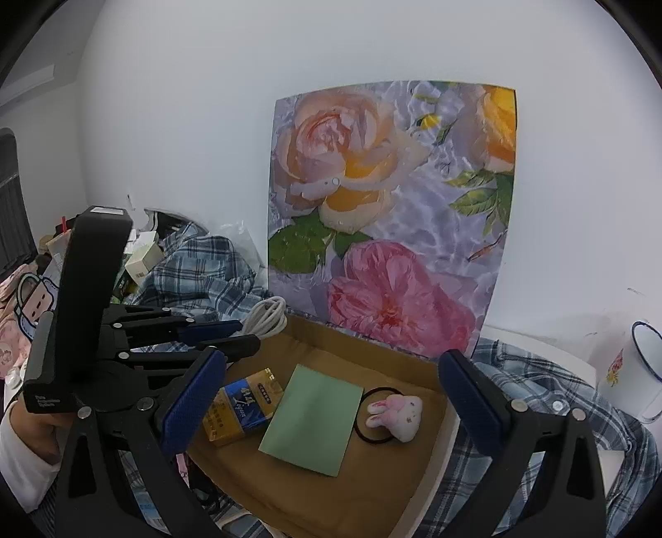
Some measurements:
depth reading for the gold-and-blue cigarette pack (cm): 20.6
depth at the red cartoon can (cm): no red cartoon can in view
depth to the pale green paper sheet (cm): 20.3
the spot at (x=187, y=234) depth value (cm): 44.8
camera-to-spot at (x=157, y=124) distance (cm): 46.5
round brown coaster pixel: not in frame
